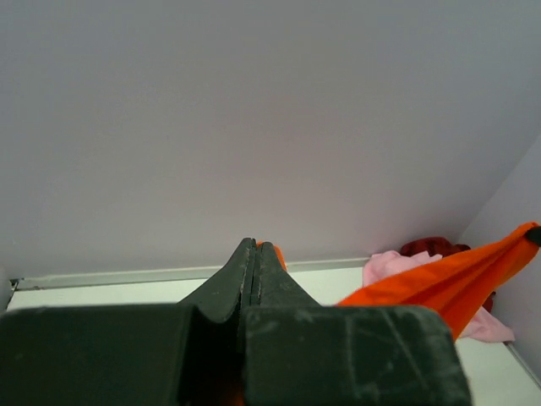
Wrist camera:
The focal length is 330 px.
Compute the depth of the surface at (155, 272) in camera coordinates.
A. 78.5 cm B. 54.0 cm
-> A.
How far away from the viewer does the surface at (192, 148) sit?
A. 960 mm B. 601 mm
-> B.
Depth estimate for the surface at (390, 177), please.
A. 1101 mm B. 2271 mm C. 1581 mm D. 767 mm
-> D.
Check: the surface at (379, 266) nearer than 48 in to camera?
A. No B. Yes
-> B.
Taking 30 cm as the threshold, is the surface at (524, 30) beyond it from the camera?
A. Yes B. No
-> A.
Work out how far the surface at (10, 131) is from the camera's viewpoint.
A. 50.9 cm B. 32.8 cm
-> A.
